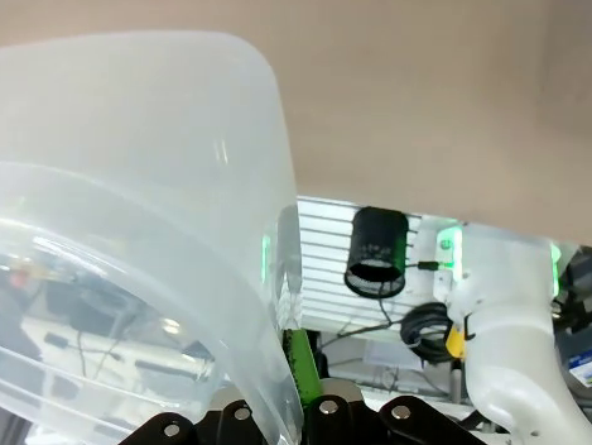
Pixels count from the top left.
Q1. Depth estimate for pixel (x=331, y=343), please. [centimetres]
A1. The camera is 90.7 centimetres from pixel (x=331, y=343).

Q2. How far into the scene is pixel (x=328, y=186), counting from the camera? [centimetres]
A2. The camera is 41.6 centimetres from pixel (x=328, y=186).

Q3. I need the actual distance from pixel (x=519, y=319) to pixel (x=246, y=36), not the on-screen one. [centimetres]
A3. Roughly 39.4 centimetres.

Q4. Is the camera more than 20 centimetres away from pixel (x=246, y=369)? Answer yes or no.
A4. No

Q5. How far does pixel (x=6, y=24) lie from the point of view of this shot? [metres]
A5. The camera is 0.332 metres from pixel (x=6, y=24).

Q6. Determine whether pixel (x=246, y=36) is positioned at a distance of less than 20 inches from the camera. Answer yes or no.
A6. Yes

